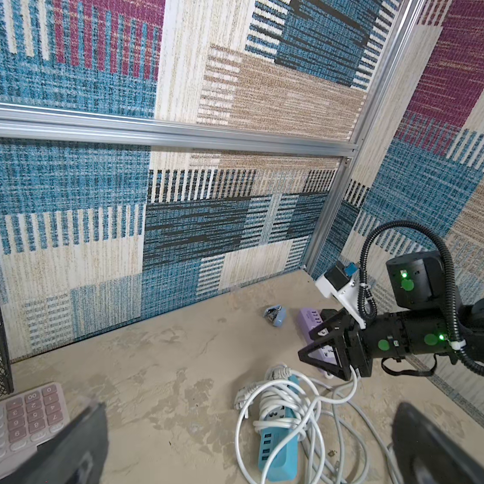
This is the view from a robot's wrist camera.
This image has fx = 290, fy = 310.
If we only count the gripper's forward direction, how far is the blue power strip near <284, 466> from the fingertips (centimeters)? About 18.6 cm along the axis.
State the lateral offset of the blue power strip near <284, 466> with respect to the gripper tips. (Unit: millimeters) Roughly 48 mm to the right.
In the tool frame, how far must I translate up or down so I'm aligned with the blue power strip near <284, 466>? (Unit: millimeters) The gripper should go 372 mm down.
